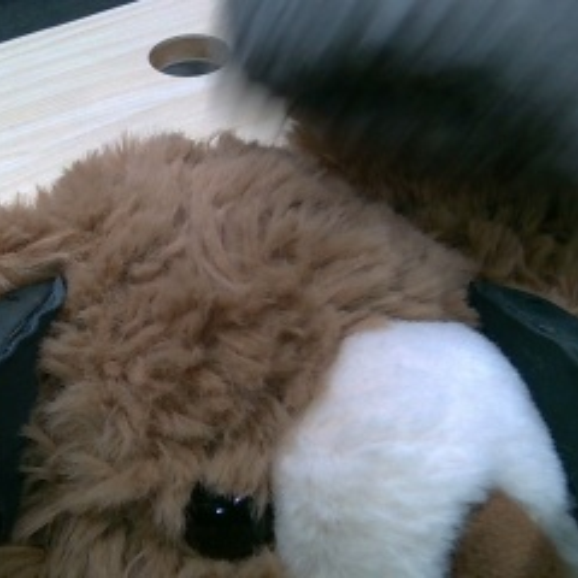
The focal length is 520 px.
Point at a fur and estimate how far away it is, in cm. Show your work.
Position in the image: (420, 434)
Edges: (282, 449), (552, 449)
Size in pixels = 552 - 282 = 270 px
Physical size ≈ 3.7 cm
Distance from the camera = focal length × physical size / size in pixels = 520 × 3.7 / 270 = 7.1 cm
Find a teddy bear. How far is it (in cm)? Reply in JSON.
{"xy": [285, 427], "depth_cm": 7.7}
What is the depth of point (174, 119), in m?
0.276
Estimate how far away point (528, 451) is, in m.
0.071
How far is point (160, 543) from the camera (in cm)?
7.4
